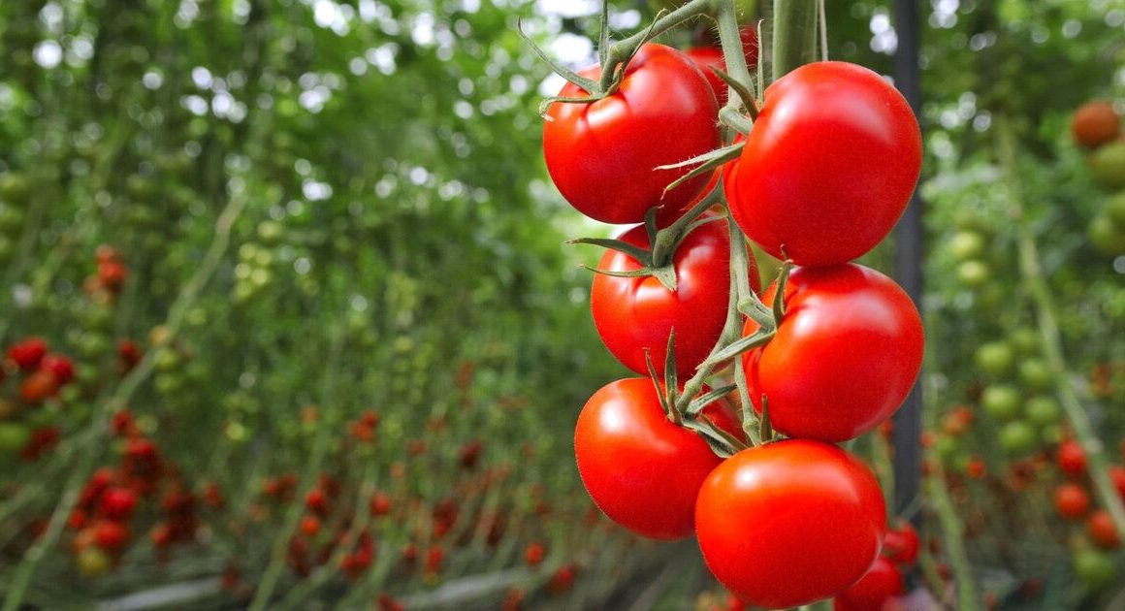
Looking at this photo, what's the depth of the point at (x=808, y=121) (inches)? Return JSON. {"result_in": 11.9}
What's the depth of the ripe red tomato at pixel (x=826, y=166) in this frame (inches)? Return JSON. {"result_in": 12.2}
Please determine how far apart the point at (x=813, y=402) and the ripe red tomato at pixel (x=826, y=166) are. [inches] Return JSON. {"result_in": 3.1}
